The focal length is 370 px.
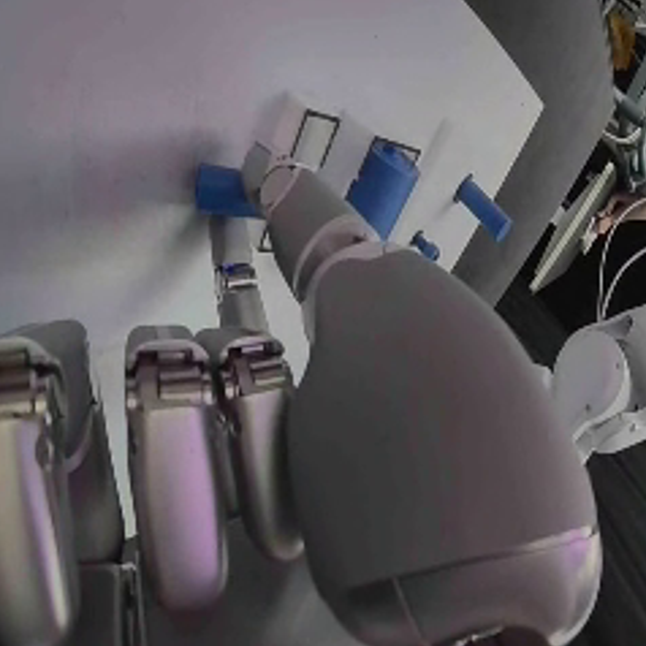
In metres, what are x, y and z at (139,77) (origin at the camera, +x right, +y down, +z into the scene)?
(-0.057, -0.060, 0.092)

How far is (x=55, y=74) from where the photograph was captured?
75 millimetres

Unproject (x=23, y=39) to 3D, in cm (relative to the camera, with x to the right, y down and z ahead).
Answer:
(-7.9, -5.8, 6.3)

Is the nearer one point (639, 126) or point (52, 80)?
point (52, 80)

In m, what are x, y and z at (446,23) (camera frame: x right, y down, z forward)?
(0.064, -0.122, 0.153)

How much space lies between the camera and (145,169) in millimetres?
112

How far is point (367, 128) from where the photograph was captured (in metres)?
0.167

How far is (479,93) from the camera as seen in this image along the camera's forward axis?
0.206m

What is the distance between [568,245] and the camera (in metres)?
1.499

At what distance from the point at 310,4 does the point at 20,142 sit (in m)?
0.104

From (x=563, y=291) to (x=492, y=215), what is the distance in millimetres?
2538

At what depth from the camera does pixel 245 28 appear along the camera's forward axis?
10.4cm

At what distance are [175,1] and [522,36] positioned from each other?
238 mm

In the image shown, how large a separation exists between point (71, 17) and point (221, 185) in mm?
69

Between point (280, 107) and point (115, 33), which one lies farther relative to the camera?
point (280, 107)

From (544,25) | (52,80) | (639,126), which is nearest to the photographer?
(52,80)

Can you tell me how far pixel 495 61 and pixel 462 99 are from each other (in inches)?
1.44

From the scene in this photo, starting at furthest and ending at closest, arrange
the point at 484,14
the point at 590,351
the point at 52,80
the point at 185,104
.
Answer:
the point at 590,351 → the point at 484,14 → the point at 185,104 → the point at 52,80

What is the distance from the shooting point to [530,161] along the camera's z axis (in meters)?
0.356

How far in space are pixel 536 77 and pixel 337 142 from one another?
0.225 meters

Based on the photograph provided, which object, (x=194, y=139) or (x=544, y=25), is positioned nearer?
(x=194, y=139)

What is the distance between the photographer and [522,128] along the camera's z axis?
0.282 m

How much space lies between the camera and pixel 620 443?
0.300 meters
